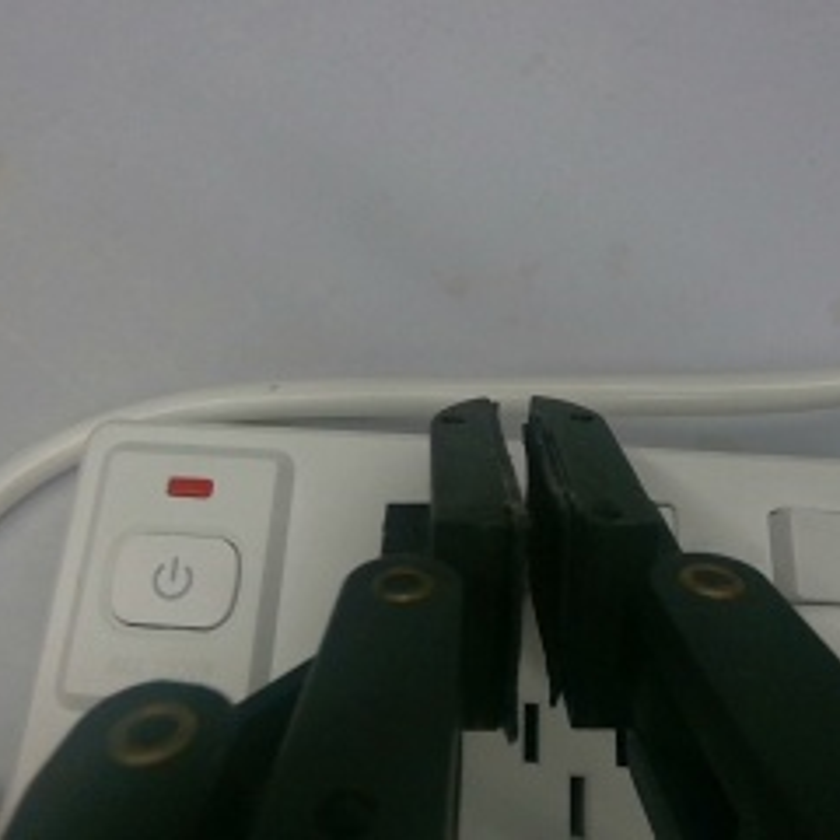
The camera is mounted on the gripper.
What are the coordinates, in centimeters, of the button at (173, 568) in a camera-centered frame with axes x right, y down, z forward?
[-3.9, 2.2, 11.1]

